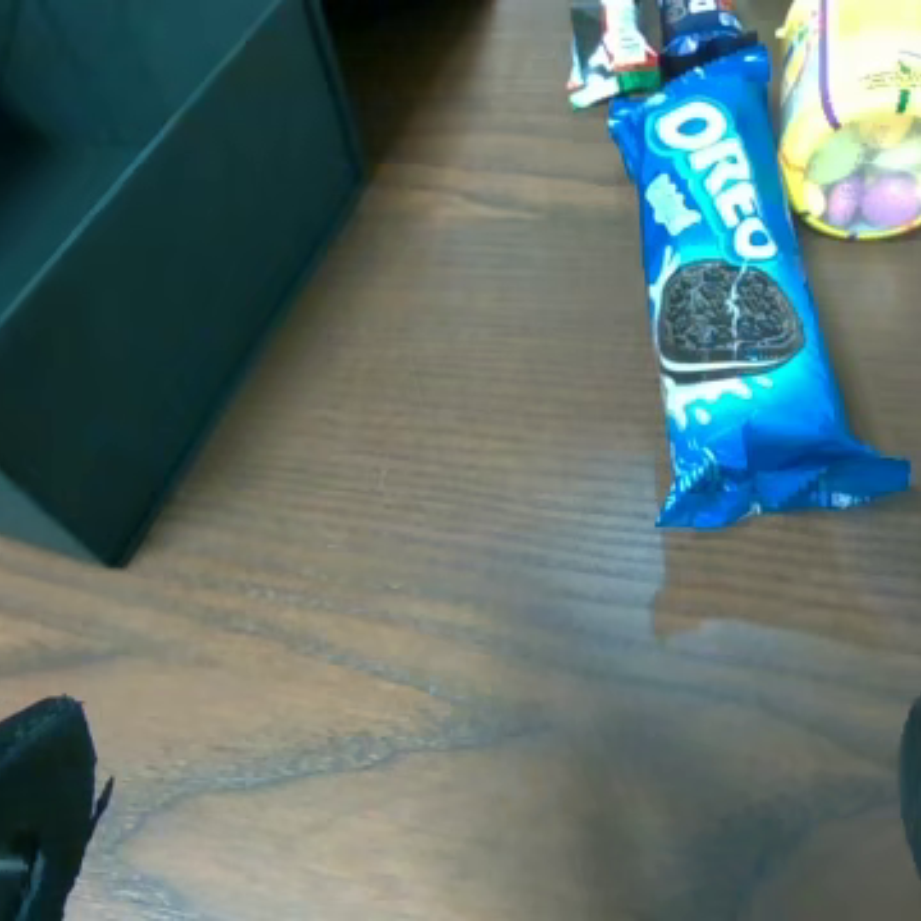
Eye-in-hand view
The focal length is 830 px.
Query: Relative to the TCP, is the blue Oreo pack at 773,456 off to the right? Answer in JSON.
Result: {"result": true}
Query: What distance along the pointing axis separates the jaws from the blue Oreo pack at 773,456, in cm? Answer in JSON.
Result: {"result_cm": 10.7}
